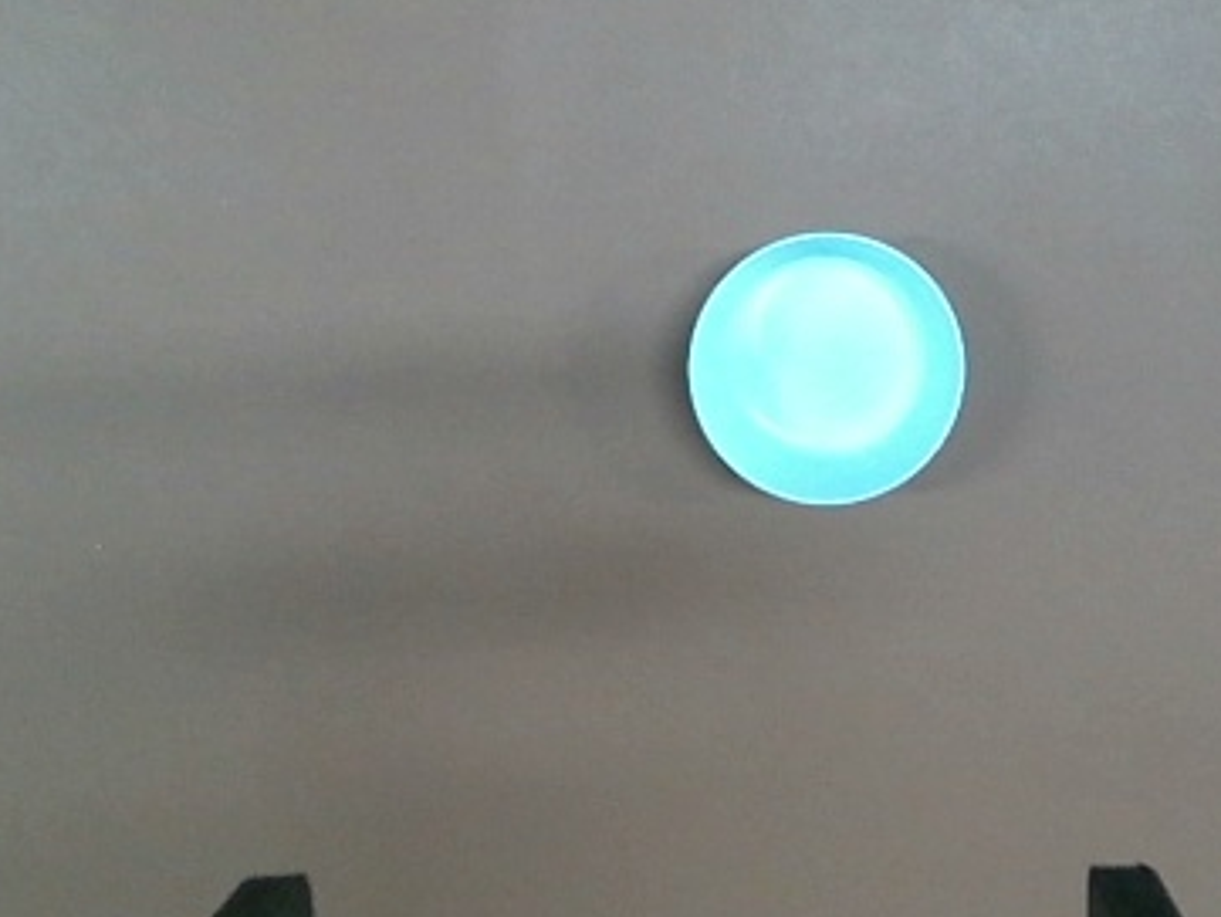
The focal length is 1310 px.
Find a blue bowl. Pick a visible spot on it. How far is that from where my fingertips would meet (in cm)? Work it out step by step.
Where the fingertips would meet: at (703, 891), depth: about 16.4 cm
Blue bowl: at (830, 367), depth: about 61.1 cm
Ahead = object depth - fingertip depth = 61.1 - 16.4 = 44.7 cm
Right of the fingertips: about 3.0 cm
Down from the fingertips: about -8.2 cm
Total distance = sqrt(ahead^2 + right^2 + down^2) = sqrt(44.7^2 + 3.0^2 + (-8.2)^2) = 45.5 cm
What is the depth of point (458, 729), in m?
0.651
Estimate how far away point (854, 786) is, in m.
0.653
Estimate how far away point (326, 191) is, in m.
0.603
